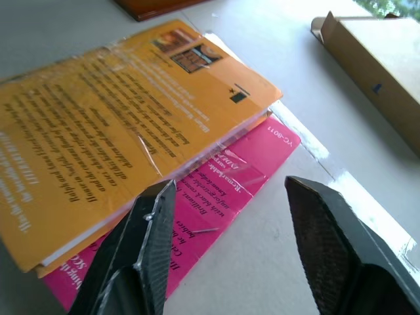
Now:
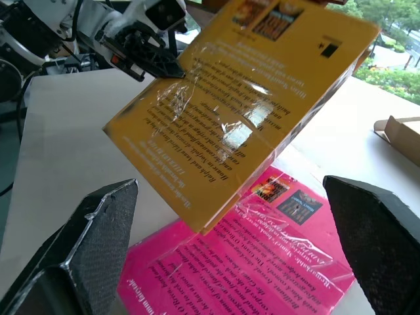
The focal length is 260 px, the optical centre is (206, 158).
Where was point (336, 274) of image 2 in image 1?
[249, 178]
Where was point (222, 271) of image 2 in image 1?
hidden
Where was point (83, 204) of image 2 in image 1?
on the gripper
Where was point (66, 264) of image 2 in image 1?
on the gripper
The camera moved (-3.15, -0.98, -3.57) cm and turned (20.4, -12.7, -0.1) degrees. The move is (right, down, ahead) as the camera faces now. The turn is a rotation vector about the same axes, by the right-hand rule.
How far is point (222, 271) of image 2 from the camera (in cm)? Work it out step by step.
In image 1: hidden, so can't triangulate
Depth ≈ 22.6 cm
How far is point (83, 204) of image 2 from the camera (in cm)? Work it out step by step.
In image 1: it moves with the camera, so can't triangulate
Depth ≈ 7.5 cm
